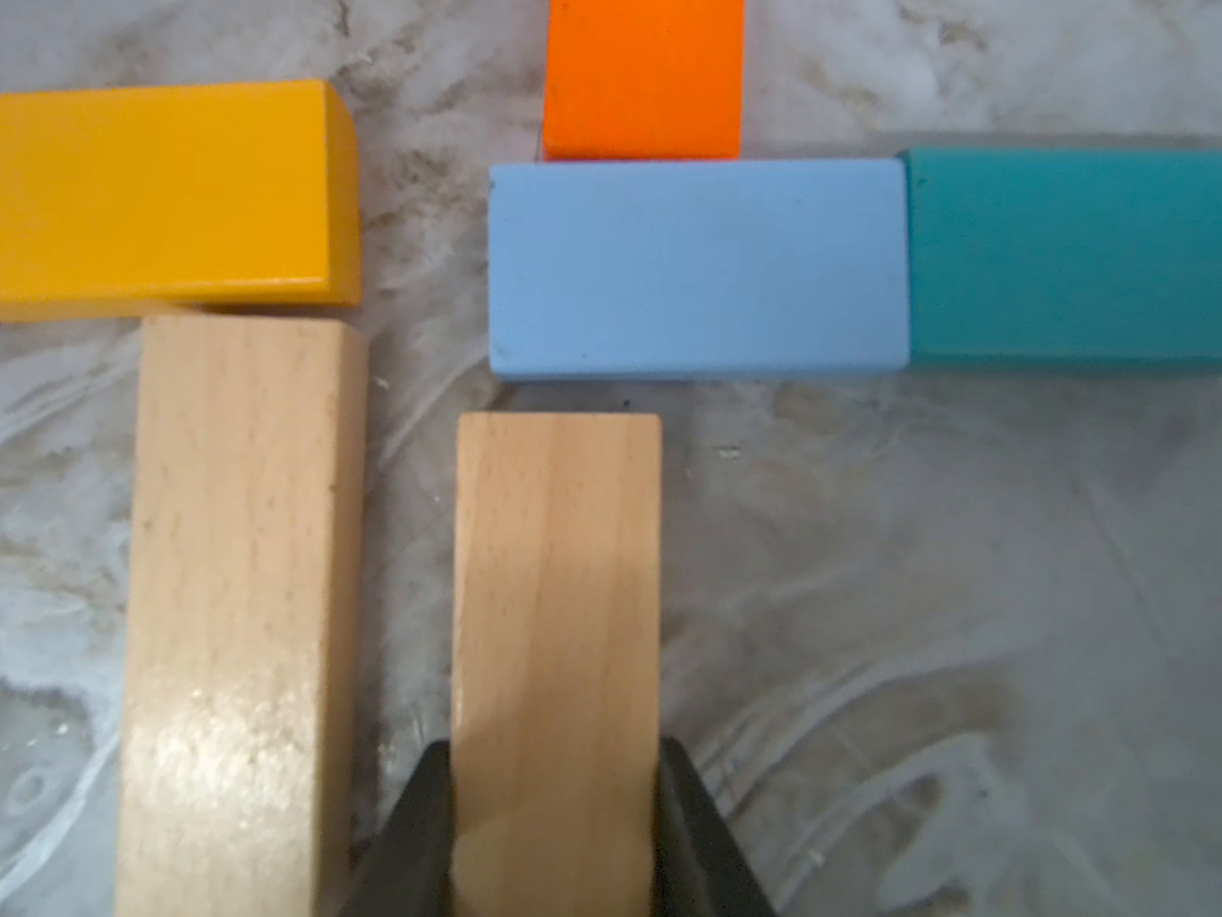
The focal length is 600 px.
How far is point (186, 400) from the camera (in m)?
0.086
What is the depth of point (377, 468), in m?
0.100
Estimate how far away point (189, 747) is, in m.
0.085
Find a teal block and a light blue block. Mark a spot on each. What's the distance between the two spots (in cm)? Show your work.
Teal block: at (1082, 259), depth ≈ 8.6 cm
Light blue block: at (666, 270), depth ≈ 8.5 cm
Difference in the image plane ≈ 6.0 cm
Depth difference = 8.6 - 8.5 = 0.1 cm
Straight-line distance = sqrt(difference in the image plane^2 + depth difference^2) = sqrt(6.0^2 + 0.1^2) = 6.0 cm
